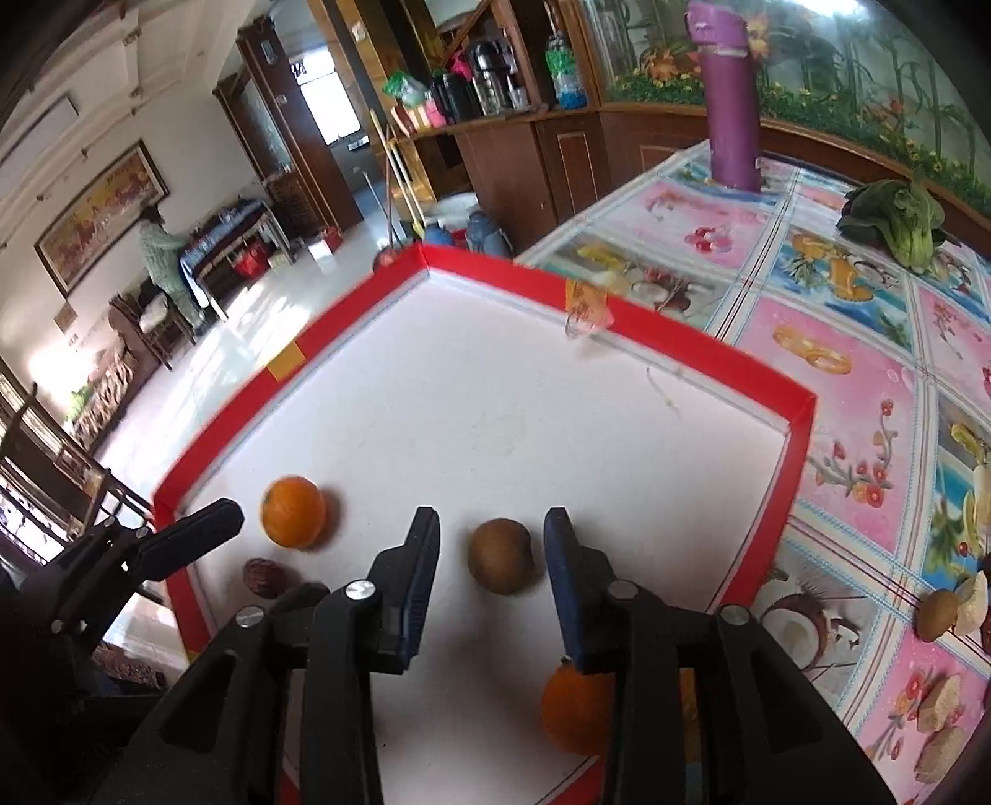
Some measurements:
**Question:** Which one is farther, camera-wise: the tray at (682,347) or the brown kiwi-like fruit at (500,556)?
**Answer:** It's the tray.

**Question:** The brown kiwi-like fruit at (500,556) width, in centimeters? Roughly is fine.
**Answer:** About 2 centimeters, judging by the image.

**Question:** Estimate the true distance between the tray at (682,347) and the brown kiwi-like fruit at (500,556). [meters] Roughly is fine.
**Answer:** About 0.12 meters apart.

